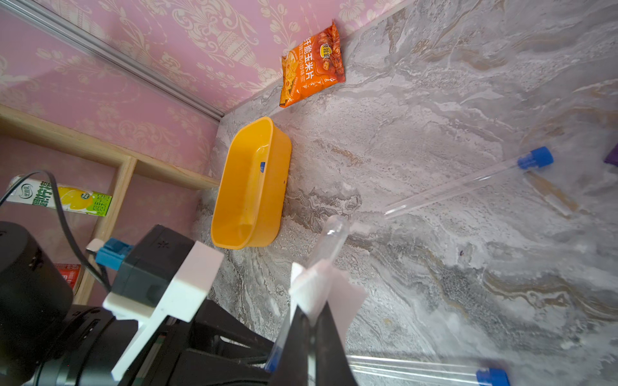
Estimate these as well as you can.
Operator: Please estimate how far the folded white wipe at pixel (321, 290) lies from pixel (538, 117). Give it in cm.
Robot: 27.0
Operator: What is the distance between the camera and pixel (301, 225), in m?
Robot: 0.378
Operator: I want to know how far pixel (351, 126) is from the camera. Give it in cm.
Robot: 36.4
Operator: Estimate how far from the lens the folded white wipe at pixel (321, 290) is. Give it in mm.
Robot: 82
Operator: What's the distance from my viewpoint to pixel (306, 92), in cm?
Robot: 44.1
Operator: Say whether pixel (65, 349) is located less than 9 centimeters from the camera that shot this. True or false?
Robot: false
